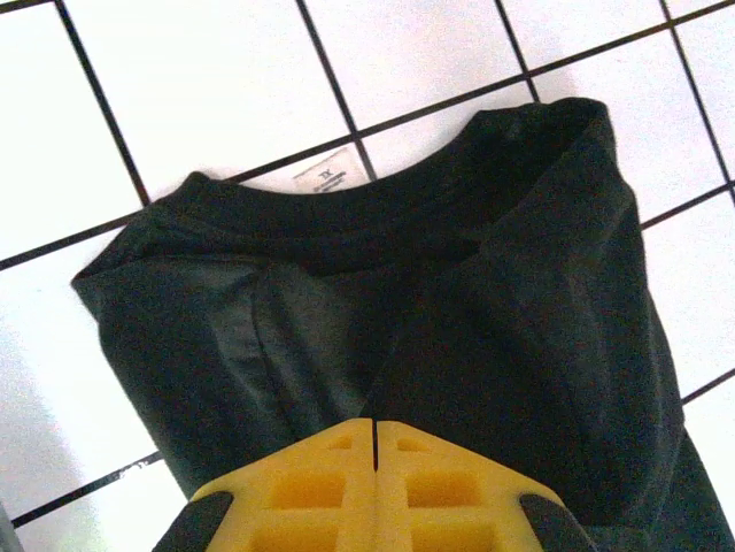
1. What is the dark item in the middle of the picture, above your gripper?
A folded dark garment
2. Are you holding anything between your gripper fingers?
No, the gripper fingers appear closed together with nothing between them.
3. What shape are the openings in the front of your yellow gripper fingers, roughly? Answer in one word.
Rectangular
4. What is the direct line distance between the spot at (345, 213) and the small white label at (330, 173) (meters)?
0.021
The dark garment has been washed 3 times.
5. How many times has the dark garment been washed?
3 times
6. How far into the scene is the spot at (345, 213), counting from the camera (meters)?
0.213
